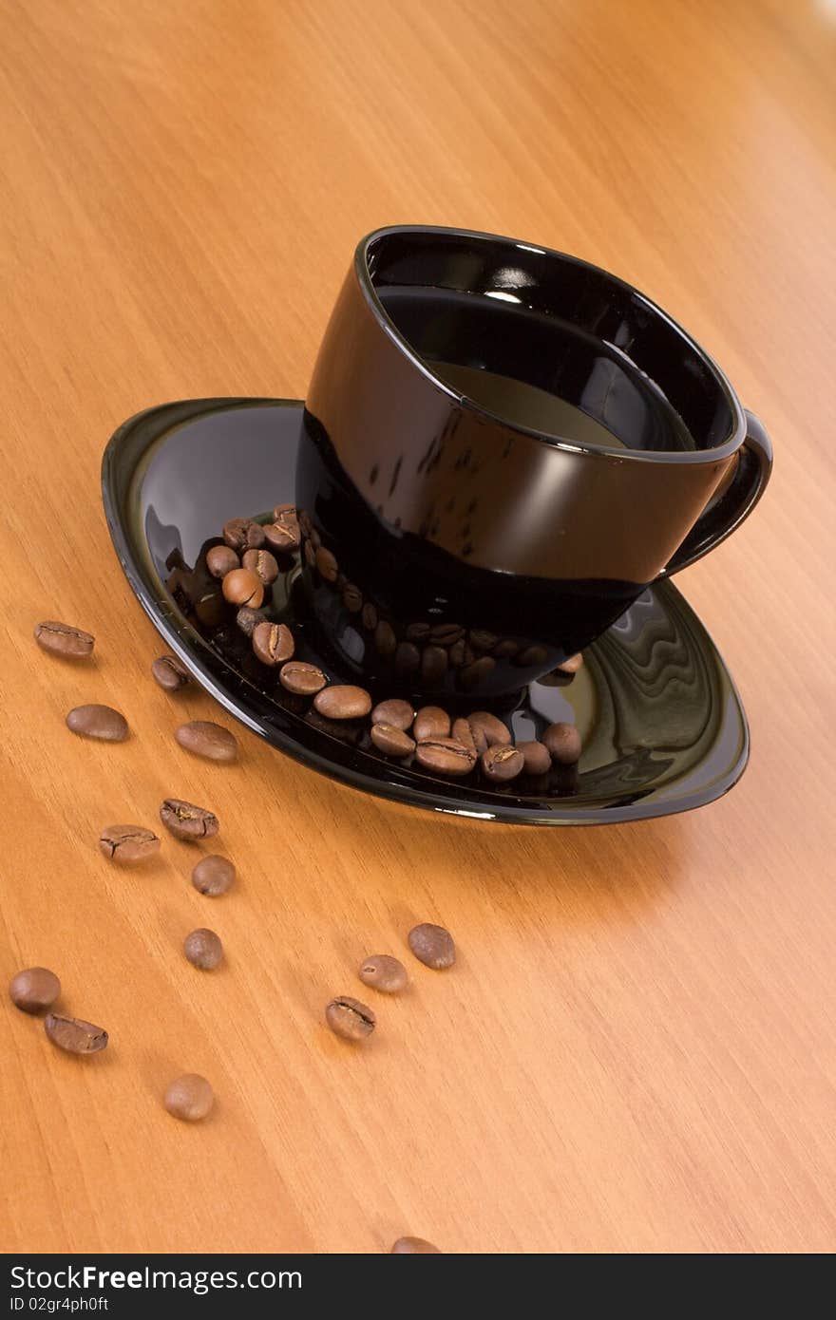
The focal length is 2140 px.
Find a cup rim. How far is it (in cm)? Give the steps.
Location: (531, 430)
Opposite edges: (354, 259), (740, 443)
Span in the image = sqrt((740 - 354)^2 + (443 - 259)^2) = 428 px
True span: about 7.9 cm
Distance from the camera = focal length * true span / span in the image = 2140 * 7.9 / 428 = 39.5 cm
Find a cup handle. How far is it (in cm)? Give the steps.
Location: (730, 499)
Opposite edges: (670, 575), (768, 436)
Span in the image = sqrt((768 - 670)^2 + (575 - 436)^2) = 170 px
True span: about 3.4 cm
Distance from the camera = focal length * true span / span in the image = 2140 * 3.4 / 170 = 42.8 cm
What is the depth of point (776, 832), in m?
0.462
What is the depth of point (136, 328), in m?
0.509
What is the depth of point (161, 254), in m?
0.532
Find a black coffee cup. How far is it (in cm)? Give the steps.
Location: (503, 461)
Opposite edges: (333, 650), (650, 303)
Span in the image = sqrt((650 - 333)^2 + (650 - 303)^2) = 470 px
True span: about 9.3 cm
Distance from the camera = focal length * true span / span in the image = 2140 * 9.3 / 470 = 42.3 cm
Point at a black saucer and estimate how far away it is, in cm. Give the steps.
Location: (615, 694)
Opposite edges: (102, 483), (725, 789)
Span in the image = sqrt((725 - 102)^2 + (789 - 483)^2) = 694 px
True span: about 14.6 cm
Distance from the camera = focal length * true span / span in the image = 2140 * 14.6 / 694 = 45.0 cm
